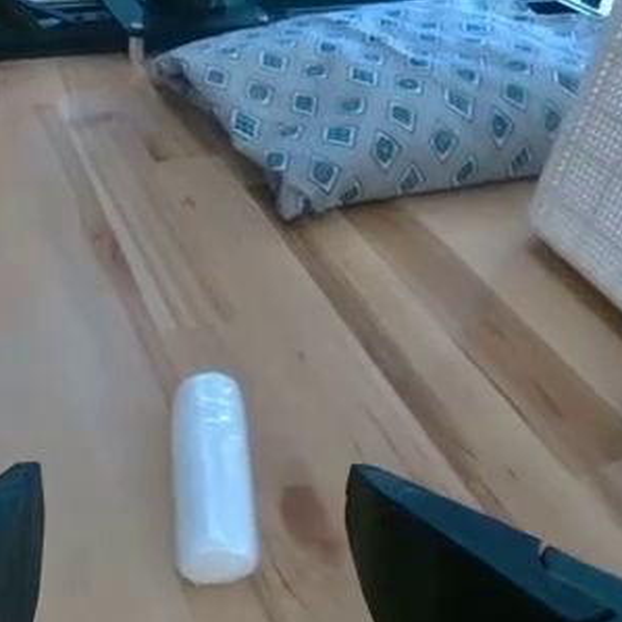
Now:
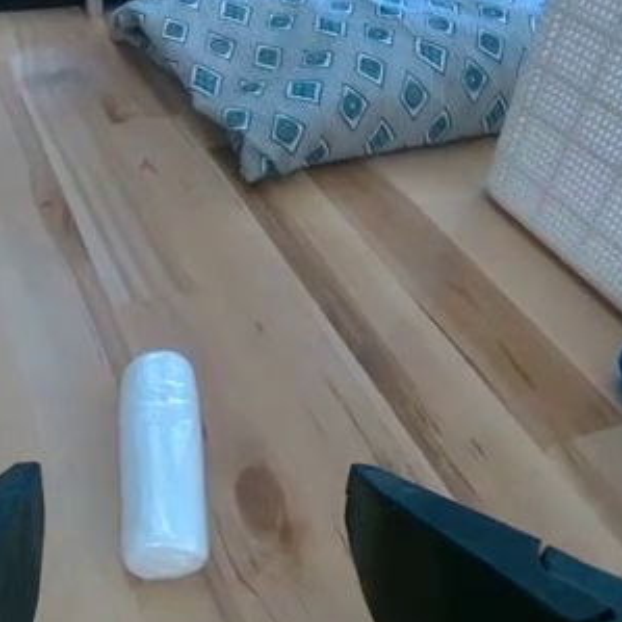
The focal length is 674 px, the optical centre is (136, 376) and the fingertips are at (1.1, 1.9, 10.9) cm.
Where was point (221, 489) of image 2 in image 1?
[267, 504]
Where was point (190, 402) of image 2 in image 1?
[238, 420]
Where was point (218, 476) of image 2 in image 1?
[264, 492]
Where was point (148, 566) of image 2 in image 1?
[201, 572]
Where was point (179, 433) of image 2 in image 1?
[228, 449]
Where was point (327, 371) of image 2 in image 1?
[365, 398]
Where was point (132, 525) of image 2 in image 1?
[185, 533]
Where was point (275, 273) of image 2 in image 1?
[314, 305]
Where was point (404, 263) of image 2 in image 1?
[439, 301]
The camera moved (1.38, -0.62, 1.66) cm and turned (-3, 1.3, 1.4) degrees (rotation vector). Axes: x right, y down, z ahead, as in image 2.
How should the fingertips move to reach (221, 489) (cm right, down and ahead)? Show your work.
Same point in image 1: (267, 504)
Lens distortion: small
Without the rotation = (267, 504) rotated by (3, -1.3, -1.4) degrees = (253, 464)
Shift in x = 253 - 221 = 32 px
Pixels from centre = 253 - 136 = 117 px
Depth = (focal length · move right - pixels from centre · move ahead) / shift = (674 · 1.38 - 117 · 1.66) / 32 = (930.12 - 194.22) / 32 = 735.9 / 32 = 23.0 cm
Right of the camera = (x - centre x) · depth / focal length = (221 - 136) · 23.0 / 674 = 2.9 cm
Down from the camera = (y - centre y) · depth / focal length = (489 - 376) · 23.0 / 674 = 3.9 cm
Offset = (right, down, depth) - fingertips = (2.9, 3.9, 23.0) - (1.1, 1.9, 10.9) = (1.8, 2.0, 12.1) cm
Would the fingertips close on that exact spot? no
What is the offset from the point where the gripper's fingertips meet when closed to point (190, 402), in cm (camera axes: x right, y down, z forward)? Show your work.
Same point in image 1: (238, 420)
Lens distortion: small
Without the rotation = (238, 420) rotated by (3, -1.3, -1.4) degrees = (223, 382)
Shift in x = 223 - 190 = 33 px
Pixels from centre = 223 - 136 = 87 px
Depth = (focal length · move right - pixels from centre · move ahead) / shift = (674 · 1.38 - 87 · 1.66) / 33 = (930.12 - 144.42) / 33 = 785.7 / 33 = 23.8 cm
Right of the camera = (x - centre x) · depth / focal length = (190 - 136) · 23.8 / 674 = 1.9 cm
Down from the camera = (y - centre y) · depth / focal length = (402 - 376) · 23.8 / 674 = 0.9 cm
Offset = (right, down, depth) - fingertips = (1.9, 0.9, 23.8) - (1.1, 1.9, 10.9) = (0.8, -1.0, 12.9) cm
Would the fingertips close on that exact spot? no
